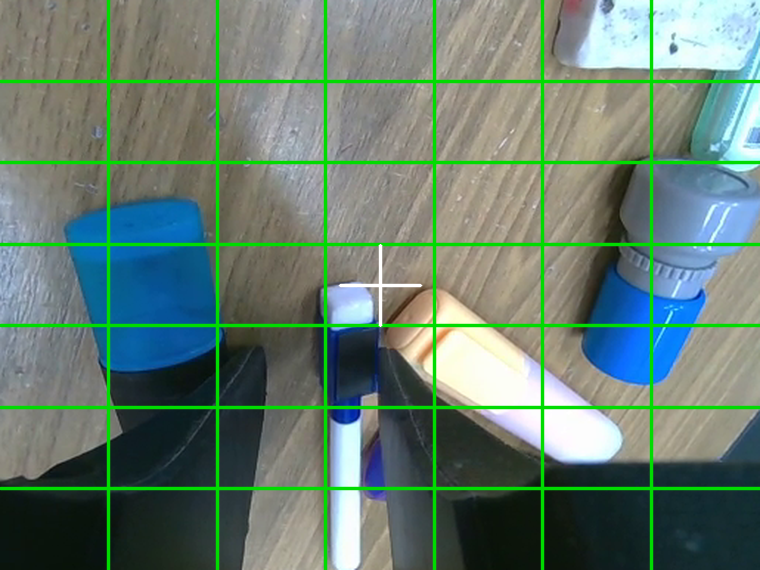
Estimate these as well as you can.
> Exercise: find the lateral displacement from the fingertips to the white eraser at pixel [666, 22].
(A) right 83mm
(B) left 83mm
(A)
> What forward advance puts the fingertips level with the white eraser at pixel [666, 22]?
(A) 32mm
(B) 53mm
(B)
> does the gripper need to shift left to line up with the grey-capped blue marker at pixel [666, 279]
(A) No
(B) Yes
(A)
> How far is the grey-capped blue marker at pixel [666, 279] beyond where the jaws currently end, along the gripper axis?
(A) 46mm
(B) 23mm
(B)
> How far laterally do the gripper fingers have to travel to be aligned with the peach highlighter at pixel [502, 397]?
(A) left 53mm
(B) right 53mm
(B)
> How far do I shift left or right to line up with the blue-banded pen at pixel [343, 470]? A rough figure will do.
right 6mm
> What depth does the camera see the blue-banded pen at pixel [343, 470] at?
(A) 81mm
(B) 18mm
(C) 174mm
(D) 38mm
(C)
